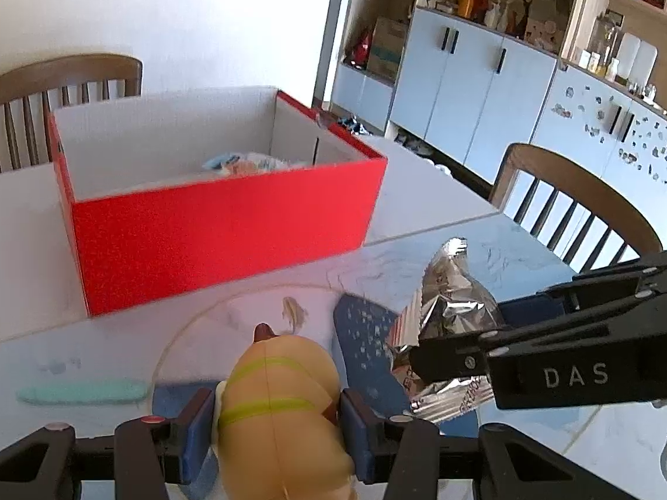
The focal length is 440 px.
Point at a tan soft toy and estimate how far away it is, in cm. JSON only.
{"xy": [285, 465], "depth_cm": 11.5}
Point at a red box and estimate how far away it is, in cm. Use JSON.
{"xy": [156, 225], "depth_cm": 30.1}
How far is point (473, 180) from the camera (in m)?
2.266
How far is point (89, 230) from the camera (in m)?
0.276
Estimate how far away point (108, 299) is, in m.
0.326
